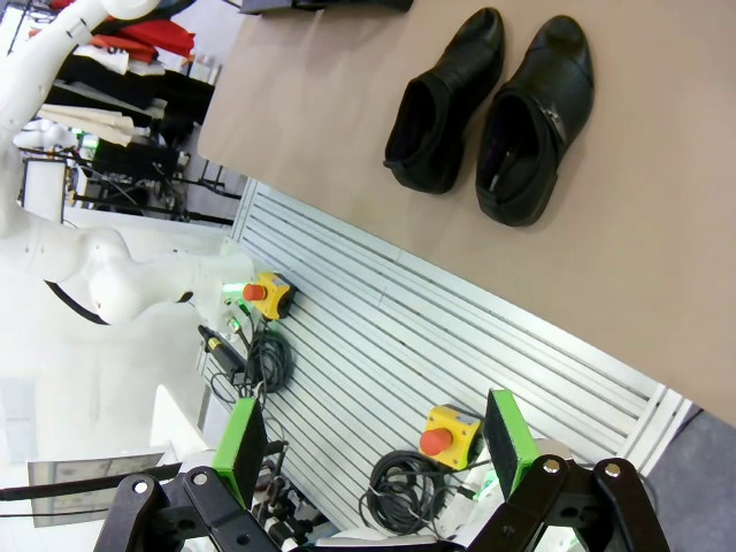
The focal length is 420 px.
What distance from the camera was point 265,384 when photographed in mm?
902

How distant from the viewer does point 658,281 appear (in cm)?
36.3

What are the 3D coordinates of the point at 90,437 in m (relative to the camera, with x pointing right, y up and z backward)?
(-1.460, -0.809, -1.757)

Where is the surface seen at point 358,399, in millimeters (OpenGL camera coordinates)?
(-19, -222, -782)

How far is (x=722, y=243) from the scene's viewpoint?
316 mm

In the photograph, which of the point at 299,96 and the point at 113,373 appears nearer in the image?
the point at 299,96

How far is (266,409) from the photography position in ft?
3.128

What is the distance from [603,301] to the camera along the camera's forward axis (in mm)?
402

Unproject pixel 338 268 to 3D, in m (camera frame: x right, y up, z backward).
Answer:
(-0.058, 0.030, -0.826)

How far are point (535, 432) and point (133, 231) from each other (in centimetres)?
140.5

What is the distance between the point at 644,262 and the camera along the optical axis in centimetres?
37.3

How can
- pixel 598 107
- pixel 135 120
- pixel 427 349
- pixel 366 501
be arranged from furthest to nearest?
pixel 135 120 > pixel 366 501 > pixel 427 349 > pixel 598 107

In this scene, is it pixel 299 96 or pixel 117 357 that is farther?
pixel 117 357

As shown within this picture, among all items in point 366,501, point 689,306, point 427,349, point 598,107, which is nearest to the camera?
point 689,306

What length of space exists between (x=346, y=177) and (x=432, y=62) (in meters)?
0.221

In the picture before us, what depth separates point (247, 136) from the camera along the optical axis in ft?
2.678

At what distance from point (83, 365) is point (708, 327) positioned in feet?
7.022

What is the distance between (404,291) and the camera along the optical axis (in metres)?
0.726

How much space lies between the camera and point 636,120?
14.67 inches

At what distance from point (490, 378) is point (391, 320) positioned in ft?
0.683

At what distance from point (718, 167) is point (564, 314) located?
9.62 inches

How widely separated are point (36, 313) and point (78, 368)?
14.78 inches

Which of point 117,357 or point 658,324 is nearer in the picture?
point 658,324
